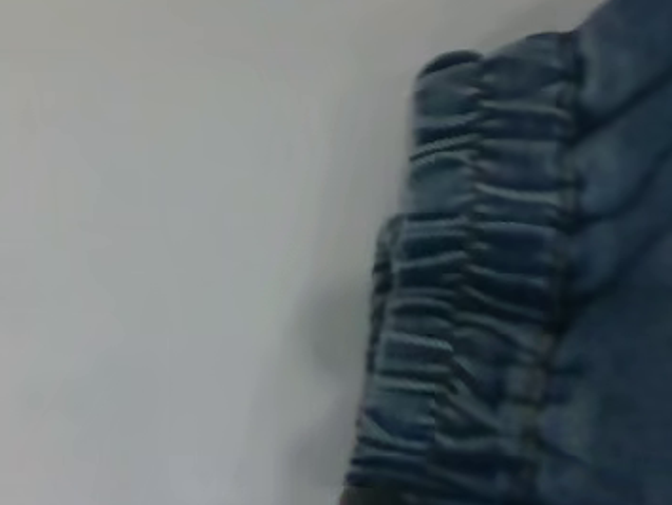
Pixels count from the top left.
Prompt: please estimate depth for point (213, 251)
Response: About 33.3 cm.

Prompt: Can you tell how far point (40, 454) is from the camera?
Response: About 32.9 cm.

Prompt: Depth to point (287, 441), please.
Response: About 32.2 cm.

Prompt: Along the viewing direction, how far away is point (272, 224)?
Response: About 33.2 cm.

